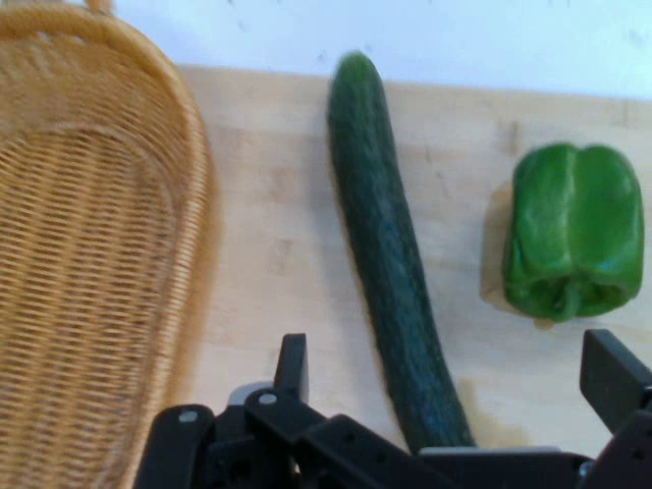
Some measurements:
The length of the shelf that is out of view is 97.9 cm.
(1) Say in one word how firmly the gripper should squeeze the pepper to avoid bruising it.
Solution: Gently
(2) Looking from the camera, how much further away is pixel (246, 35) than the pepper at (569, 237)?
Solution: 15.0 cm
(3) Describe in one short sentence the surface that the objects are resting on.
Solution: The objects are on a light-coloured wooden surface.
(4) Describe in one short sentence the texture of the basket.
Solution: The basket has a woven, ridged texture.
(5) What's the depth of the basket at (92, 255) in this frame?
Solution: 39.0 cm
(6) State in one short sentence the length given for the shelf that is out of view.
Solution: The shelf is 97.9 cm long.
